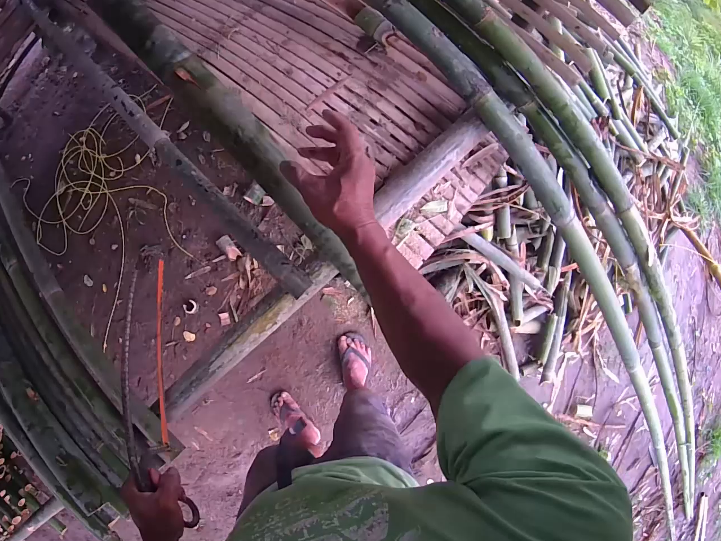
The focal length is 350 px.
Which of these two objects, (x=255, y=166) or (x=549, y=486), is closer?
(x=549, y=486)

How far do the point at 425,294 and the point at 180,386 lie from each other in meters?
0.545

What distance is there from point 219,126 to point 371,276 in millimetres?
297

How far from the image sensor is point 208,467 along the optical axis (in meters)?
1.138

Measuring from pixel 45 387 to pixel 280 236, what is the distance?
91.7 centimetres

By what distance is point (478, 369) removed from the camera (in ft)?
1.030

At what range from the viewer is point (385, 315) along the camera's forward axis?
0.373 metres

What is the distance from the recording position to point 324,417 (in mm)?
1239

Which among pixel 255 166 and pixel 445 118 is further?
pixel 445 118

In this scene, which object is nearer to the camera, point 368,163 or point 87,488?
point 368,163

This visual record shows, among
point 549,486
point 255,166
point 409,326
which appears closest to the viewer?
point 549,486

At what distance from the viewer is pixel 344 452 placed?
58.2 centimetres

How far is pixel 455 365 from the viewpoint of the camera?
0.336m

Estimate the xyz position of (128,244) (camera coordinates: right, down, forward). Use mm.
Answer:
(-918, -103, 1160)

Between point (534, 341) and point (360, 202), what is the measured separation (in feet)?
4.039

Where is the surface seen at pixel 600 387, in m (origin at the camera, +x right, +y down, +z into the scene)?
(1.221, 0.570, 1.356)

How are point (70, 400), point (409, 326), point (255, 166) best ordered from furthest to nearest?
point (70, 400)
point (255, 166)
point (409, 326)

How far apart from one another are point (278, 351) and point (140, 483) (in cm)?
95.8

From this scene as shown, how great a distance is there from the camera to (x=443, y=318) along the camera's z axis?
1.133 ft

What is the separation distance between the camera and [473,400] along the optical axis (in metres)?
0.278

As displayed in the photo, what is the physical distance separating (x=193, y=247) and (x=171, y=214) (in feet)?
0.548

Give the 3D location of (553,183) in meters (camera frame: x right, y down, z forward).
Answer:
(0.392, -0.168, 0.603)

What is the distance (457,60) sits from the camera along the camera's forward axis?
52.8 centimetres
